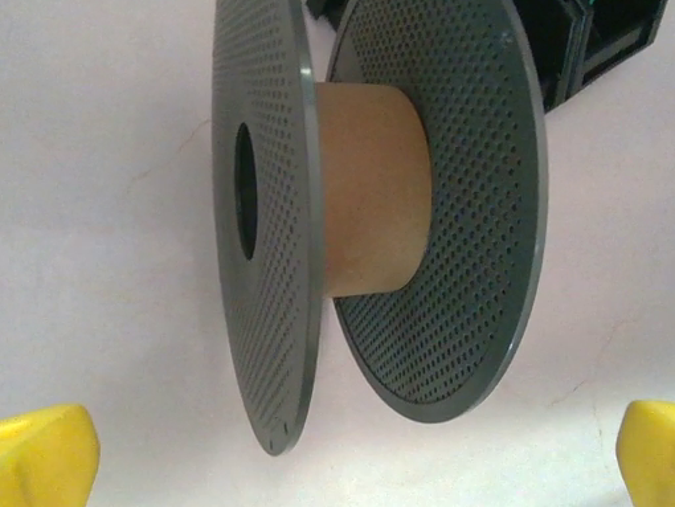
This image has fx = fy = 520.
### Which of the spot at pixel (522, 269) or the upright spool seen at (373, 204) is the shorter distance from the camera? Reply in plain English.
In the depth comparison of the spot at pixel (522, 269) and the upright spool seen at (373, 204), the closer one is the spot at pixel (522, 269).

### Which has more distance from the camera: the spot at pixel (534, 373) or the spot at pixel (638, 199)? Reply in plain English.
Between the spot at pixel (638, 199) and the spot at pixel (534, 373), the object deeper in the scene is the spot at pixel (638, 199).

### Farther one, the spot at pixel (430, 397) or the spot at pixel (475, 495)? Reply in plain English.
From the camera's viewpoint, the farther of the spot at pixel (430, 397) and the spot at pixel (475, 495) is the spot at pixel (475, 495).

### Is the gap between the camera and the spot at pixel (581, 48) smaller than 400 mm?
yes

